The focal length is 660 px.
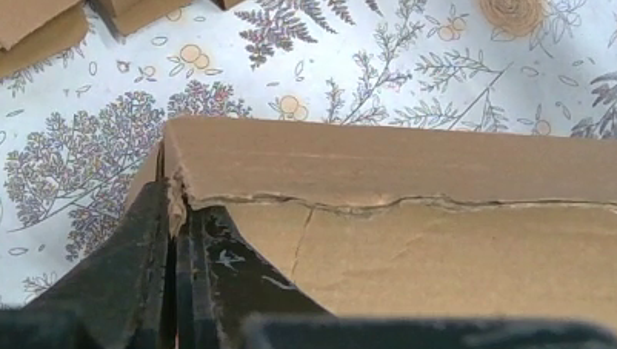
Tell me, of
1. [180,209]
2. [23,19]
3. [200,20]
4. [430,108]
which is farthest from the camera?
[430,108]

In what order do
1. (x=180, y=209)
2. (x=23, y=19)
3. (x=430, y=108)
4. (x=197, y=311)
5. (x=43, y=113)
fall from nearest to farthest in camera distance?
(x=197, y=311) < (x=180, y=209) < (x=23, y=19) < (x=43, y=113) < (x=430, y=108)

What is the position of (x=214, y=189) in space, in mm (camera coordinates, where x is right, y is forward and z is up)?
(-19, 132, -3)

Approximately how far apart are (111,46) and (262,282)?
27.6 cm

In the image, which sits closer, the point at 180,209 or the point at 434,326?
the point at 434,326

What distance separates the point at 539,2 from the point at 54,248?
1.029 feet

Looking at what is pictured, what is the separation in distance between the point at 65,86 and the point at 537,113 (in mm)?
267

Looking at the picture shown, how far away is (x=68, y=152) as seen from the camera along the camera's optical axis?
1.053 ft

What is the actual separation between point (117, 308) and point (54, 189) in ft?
0.861

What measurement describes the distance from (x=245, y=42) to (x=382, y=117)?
8.6 centimetres

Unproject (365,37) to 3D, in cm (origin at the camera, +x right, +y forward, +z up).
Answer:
(3.1, 37.9, 7.8)

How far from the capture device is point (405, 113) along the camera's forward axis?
38.0 centimetres

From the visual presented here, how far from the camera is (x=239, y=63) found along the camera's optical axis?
13.97 inches

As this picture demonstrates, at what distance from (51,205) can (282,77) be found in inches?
5.49

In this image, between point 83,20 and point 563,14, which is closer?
point 83,20

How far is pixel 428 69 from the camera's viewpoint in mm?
388

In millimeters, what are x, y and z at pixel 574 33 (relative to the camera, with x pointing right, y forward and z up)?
(157, 420, 86)

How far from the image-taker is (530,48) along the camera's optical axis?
0.410 metres

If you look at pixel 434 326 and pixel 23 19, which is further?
pixel 23 19

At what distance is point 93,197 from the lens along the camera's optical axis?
0.323 meters

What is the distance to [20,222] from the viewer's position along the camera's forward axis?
0.310 metres

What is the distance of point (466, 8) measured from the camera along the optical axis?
0.401 metres

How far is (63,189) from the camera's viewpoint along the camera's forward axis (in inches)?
12.53
